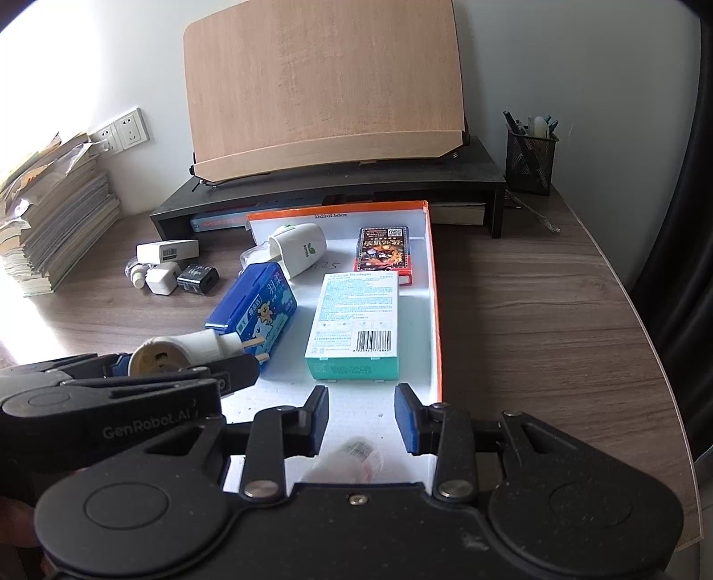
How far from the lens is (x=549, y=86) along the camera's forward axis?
1.246 ft

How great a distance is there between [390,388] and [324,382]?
53mm

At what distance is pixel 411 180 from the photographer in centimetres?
34.5

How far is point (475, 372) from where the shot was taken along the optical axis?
0.25m

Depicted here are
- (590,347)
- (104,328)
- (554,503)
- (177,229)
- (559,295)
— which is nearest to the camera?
(554,503)

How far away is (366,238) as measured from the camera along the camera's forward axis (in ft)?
1.20

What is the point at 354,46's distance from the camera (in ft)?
1.04

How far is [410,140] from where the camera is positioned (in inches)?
14.19

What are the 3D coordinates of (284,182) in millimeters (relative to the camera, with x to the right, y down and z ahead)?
(-92, -164, 391)

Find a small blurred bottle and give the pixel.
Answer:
(357,460)

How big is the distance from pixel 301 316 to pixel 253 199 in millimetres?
176

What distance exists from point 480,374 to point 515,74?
0.47 metres

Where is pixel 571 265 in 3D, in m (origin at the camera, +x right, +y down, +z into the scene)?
(0.245, -0.054, 0.324)

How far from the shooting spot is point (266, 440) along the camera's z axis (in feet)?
0.25

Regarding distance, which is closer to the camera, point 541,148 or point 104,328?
point 104,328

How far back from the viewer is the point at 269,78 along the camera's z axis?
351 millimetres

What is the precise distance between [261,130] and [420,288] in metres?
0.30

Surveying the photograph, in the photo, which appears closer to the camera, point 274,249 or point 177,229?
point 274,249

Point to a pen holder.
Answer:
(530,163)
